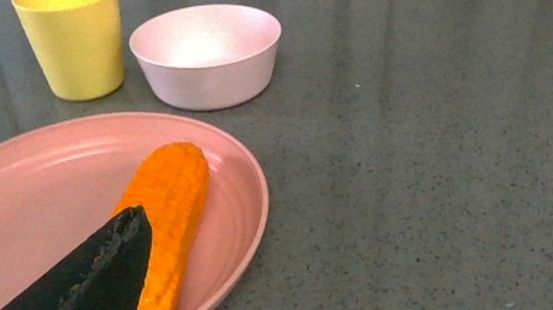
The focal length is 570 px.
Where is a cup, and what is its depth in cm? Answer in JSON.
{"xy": [67, 13], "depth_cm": 40.3}
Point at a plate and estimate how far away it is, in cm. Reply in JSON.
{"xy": [10, 211], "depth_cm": 33.3}
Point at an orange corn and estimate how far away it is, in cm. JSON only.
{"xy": [170, 180], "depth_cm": 30.6}
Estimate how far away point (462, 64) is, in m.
0.504
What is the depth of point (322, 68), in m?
0.501
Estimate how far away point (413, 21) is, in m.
0.584
